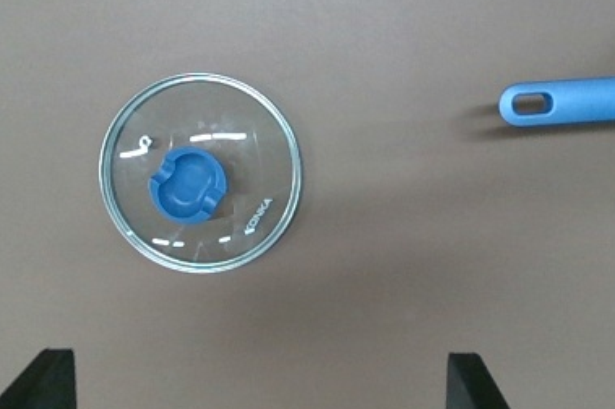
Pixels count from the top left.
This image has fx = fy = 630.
[request] fingertips—the blue knob @ (x=189, y=185) distance?
[A] 22 centimetres [B] 34 centimetres [C] 15 centimetres [D] 53 centimetres
[reply] B
[request] fingertips—the lid @ (x=198, y=153) distance?
[A] 33 centimetres [B] 148 centimetres [C] 55 centimetres [D] 90 centimetres
[reply] A
